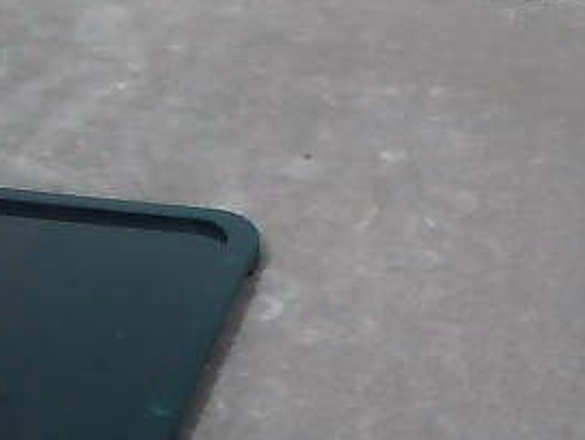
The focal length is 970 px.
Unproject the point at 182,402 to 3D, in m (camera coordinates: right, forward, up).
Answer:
(-0.034, 0.301, -0.056)

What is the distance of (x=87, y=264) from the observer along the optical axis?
0.37m

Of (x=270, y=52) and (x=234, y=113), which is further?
(x=270, y=52)

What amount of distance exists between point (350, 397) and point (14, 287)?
0.13 meters

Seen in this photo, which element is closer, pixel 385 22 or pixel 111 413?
pixel 111 413

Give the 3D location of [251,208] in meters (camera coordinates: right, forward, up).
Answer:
(-0.017, 0.417, 0.005)

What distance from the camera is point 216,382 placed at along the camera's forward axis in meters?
0.32

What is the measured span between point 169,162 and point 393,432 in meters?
0.20

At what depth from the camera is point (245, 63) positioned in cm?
55.4

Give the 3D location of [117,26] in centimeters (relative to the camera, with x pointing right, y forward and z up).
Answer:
(-10.1, 59.9, 11.3)

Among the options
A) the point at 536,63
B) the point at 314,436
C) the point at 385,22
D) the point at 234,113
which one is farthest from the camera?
the point at 385,22

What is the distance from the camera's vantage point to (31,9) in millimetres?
617

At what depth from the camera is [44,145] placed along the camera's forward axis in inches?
18.28

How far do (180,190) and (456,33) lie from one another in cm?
25.3

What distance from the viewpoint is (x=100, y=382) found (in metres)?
0.31

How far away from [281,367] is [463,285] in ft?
0.28

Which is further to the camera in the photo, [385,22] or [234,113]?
[385,22]

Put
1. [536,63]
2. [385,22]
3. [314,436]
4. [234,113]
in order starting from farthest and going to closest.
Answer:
1. [385,22]
2. [536,63]
3. [234,113]
4. [314,436]

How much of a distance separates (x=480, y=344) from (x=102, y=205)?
0.17m

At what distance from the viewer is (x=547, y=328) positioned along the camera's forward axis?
1.128ft

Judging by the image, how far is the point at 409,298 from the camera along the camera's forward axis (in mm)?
360

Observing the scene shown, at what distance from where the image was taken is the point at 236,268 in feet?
1.20

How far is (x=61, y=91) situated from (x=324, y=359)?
9.89 inches
